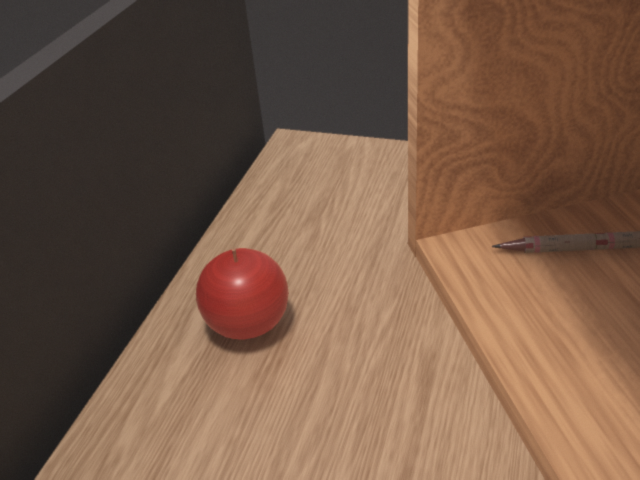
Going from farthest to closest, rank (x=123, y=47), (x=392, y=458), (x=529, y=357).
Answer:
(x=123, y=47) > (x=529, y=357) > (x=392, y=458)

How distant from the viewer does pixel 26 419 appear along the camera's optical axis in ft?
1.446

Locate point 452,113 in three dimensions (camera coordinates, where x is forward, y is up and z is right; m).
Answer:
(0.481, 0.086, 0.091)

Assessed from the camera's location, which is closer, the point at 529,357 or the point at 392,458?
the point at 392,458

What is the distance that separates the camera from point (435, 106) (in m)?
0.475

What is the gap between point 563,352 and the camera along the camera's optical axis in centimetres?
44.5

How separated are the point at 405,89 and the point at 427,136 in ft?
5.461

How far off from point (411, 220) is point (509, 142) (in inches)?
3.65

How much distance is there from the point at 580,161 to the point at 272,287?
257 mm

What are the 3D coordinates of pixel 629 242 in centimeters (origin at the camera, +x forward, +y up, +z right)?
(50.9, -0.2, 22.4)

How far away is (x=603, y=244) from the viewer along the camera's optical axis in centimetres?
51.1

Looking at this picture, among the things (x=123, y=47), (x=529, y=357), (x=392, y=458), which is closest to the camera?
(x=392, y=458)

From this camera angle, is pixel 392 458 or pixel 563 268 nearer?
pixel 392 458

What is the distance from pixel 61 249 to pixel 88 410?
107 millimetres

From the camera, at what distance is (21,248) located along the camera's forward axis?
1.363 ft

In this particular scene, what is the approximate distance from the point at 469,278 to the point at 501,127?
0.359ft

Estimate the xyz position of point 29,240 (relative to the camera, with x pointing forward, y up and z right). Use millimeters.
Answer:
(421, 0, -174)

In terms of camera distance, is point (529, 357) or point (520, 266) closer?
point (529, 357)

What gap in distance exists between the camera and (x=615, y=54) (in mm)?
486

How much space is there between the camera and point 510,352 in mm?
448

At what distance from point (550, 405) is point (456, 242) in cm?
15.8

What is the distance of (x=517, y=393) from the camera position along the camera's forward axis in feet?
1.388

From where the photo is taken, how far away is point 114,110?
0.486 m
